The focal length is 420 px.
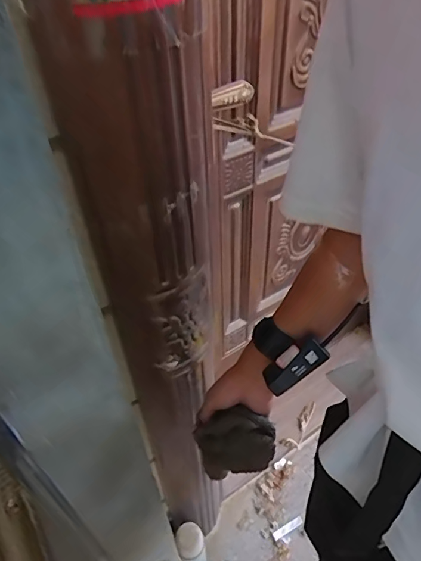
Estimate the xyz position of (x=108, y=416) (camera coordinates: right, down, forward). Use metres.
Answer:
(-0.100, 0.135, 0.415)

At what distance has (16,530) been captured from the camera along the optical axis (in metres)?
0.33

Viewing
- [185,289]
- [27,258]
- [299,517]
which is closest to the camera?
[27,258]

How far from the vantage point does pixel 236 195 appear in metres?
0.84

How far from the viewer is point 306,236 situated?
1.07m

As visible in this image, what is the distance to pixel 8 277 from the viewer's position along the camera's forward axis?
0.27 metres

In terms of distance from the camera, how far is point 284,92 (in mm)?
764

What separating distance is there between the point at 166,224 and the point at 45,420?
210 mm

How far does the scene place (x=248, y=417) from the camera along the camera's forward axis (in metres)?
0.52

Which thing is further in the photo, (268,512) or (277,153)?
(268,512)

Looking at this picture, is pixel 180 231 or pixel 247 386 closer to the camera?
pixel 180 231

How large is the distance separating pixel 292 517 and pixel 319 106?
117.6cm

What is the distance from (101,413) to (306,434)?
3.503ft

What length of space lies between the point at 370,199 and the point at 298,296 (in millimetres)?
210

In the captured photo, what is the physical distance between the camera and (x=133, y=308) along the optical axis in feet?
1.81

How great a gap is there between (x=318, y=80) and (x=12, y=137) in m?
0.24

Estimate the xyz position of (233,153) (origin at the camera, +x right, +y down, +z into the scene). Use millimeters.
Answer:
(42, -234, 772)

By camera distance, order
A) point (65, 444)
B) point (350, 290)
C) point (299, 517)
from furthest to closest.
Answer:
point (299, 517), point (350, 290), point (65, 444)

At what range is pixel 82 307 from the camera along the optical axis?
316mm

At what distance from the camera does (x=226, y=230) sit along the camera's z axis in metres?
0.89

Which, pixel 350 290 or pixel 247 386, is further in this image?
pixel 247 386

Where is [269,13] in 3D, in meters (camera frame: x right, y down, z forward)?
(0.091, -0.416, 0.654)

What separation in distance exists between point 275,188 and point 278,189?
0.01m
